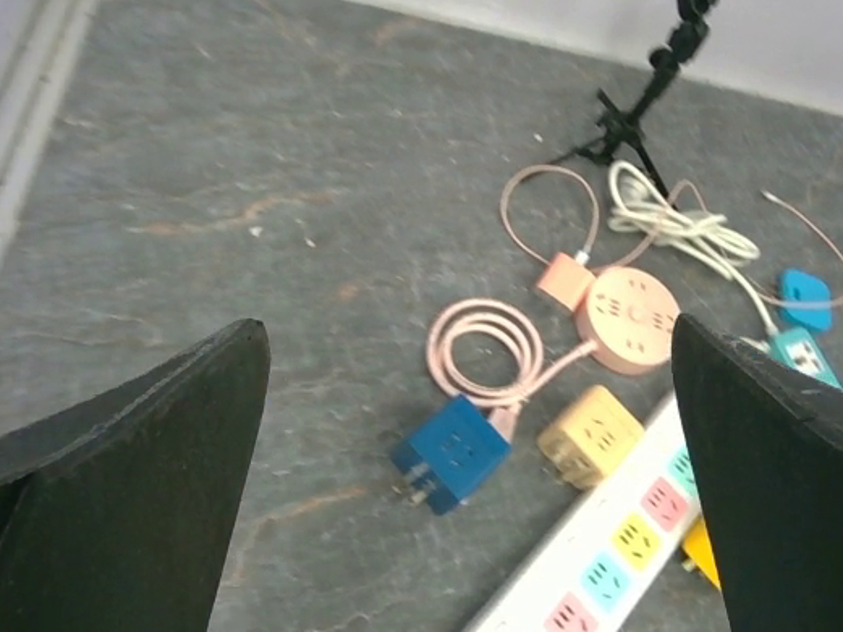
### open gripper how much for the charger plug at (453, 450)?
6.0cm

